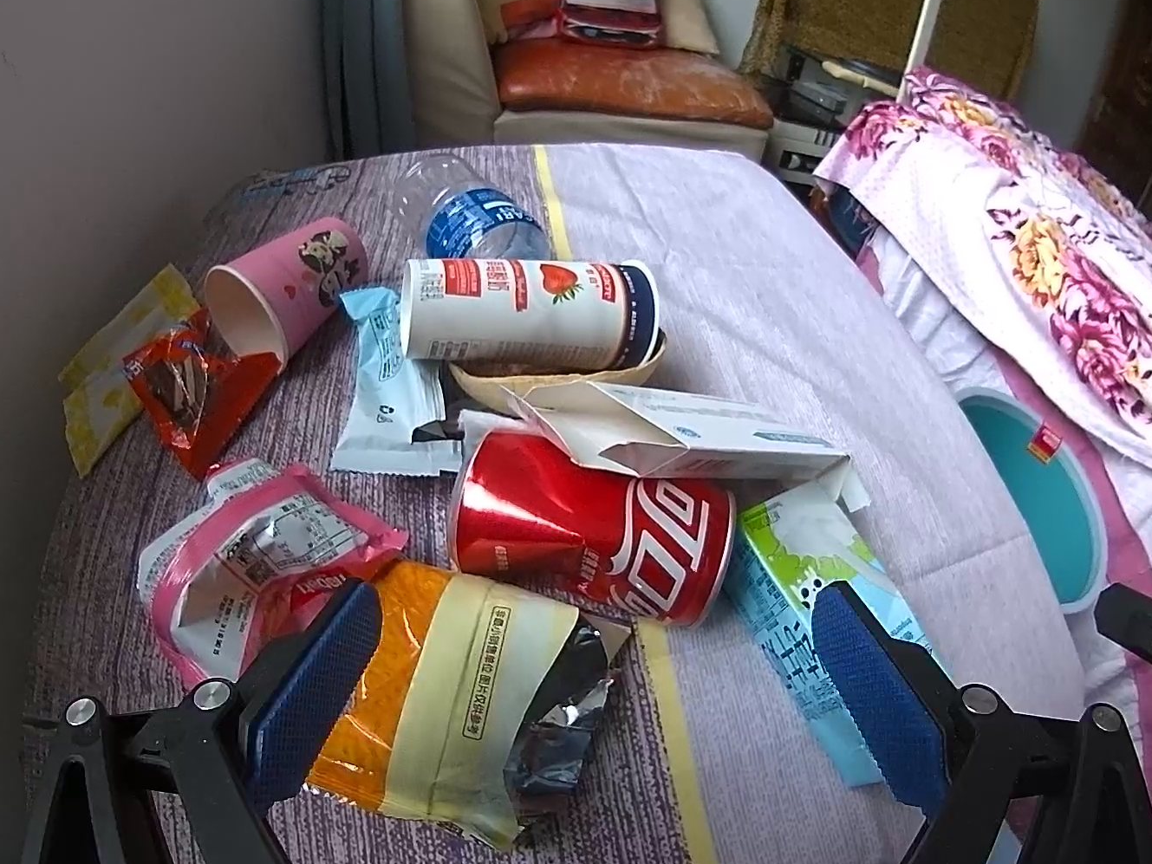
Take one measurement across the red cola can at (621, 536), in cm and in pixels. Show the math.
Actual size ~ 9.2 cm
Opposite edges: (456, 492), (726, 565)
Size in the image = sqrt((726 - 456)**2 + (565 - 492)**2) = 280 px
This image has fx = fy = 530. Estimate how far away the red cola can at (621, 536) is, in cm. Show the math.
Distance from the camera = focal length * actual size / size in the image = 530 * 9.2 / 280 = 17.4 cm
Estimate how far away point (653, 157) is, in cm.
48.1
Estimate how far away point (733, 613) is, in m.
0.21
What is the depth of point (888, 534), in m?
0.24
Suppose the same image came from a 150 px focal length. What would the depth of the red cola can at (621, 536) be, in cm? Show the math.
Distance from the camera = focal length * actual size / size in the image = 150 * 9.2 / 280 = 4.9 cm
